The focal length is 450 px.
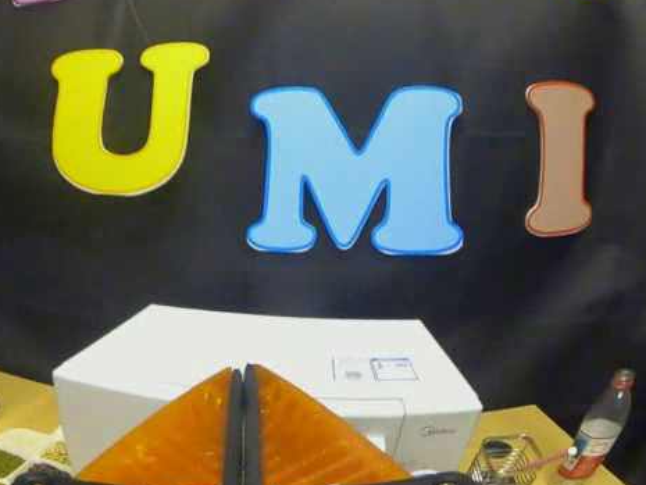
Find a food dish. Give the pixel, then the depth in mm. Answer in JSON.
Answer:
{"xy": [11, 457], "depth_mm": 442}

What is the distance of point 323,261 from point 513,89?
1.506 ft

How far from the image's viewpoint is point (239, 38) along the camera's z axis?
0.689 meters

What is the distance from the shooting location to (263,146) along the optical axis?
0.697 meters

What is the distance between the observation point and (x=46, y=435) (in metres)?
0.524

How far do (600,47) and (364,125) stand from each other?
53.0cm

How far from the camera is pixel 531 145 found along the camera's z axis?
2.275ft

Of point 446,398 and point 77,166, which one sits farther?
point 77,166

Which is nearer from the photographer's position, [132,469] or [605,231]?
[132,469]

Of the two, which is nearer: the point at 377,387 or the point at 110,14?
the point at 377,387

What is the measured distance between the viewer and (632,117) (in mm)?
697

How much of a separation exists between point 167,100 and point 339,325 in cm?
49.5

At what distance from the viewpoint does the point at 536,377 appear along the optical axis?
2.490ft

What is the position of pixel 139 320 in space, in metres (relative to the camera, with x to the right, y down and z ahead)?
(-0.235, 0.123, 0.556)

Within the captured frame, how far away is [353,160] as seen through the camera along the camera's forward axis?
689mm

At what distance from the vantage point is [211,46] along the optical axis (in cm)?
69.1

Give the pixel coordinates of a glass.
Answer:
[503,470]

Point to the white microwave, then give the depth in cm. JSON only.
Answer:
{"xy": [306, 373], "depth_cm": 45.1}

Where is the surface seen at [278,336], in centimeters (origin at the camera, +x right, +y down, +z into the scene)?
(-5.2, 13.5, 55.4)

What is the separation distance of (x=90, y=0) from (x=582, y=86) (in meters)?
0.962
